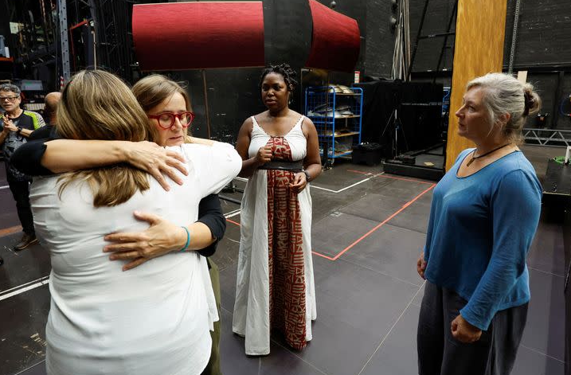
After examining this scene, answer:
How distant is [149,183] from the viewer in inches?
31.9

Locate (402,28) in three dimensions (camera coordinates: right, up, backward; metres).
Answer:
(2.92, 3.96, -8.46)

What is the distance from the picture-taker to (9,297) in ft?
8.95

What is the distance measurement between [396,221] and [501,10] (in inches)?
130

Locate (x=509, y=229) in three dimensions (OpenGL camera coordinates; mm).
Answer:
(695, -131, -1051)

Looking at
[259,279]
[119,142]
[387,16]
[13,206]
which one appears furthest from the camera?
[387,16]

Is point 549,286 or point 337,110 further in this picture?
point 337,110

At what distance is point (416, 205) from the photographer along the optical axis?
4.99m

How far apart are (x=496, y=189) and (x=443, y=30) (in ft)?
43.9

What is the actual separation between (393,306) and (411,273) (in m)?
0.59

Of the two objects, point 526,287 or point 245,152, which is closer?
point 526,287

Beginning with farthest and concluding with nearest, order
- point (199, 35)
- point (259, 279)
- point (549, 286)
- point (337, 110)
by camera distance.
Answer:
point (337, 110), point (199, 35), point (549, 286), point (259, 279)

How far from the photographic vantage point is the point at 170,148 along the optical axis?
92 cm

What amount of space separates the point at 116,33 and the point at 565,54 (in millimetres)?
12189

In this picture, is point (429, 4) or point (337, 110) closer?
point (337, 110)

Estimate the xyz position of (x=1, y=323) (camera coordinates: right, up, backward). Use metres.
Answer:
(-1.99, -0.96, -2.42)

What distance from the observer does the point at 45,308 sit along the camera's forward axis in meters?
2.60

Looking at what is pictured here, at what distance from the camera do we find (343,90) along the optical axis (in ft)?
24.2

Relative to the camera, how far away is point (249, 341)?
6.68ft

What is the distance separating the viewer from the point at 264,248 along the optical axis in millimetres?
1911

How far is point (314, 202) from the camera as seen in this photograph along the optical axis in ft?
16.6

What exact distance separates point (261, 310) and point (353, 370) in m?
0.63

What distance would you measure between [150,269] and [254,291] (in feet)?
3.99
